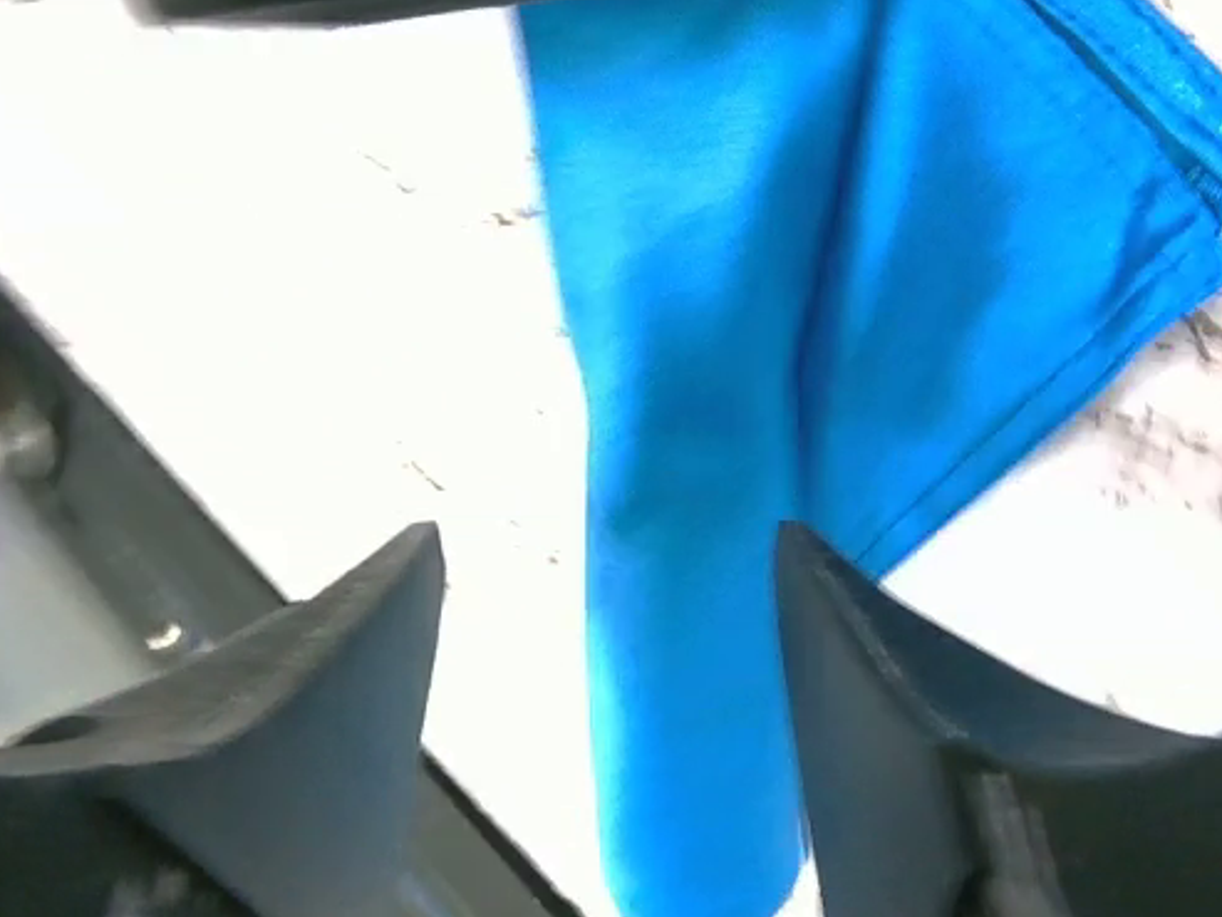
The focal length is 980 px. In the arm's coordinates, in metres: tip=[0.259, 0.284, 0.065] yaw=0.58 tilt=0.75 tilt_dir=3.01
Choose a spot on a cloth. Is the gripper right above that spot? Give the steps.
Cloth: pixel (878, 211)
Where the gripper would land: (736, 452)
Gap right in the image ≈ 0.017 m
Gap up in the image ≈ 0.043 m
Image right, in the arm's axes = (cos(yaw), sin(yaw)) = (cos(0.58), sin(0.58)) = (0.836, 0.548)
Image up, in the arm's axes = (-sin(yaw), cos(yaw)) = (-0.548, 0.836)
Move = gap right × image right + gap up × image up = 0.017 × (0.836, 0.548) + 0.043 × (-0.548, 0.836) = (-0.009, 0.045) m
New position = tip + move = (0.259, 0.284) + (-0.009, 0.045) = (0.250, 0.329) m
Distance to move = √((-0.009)² + 0.045²) = 0.046 m
Lined up (within 0.02 m)? 0.046 ≥ 0.02, so no
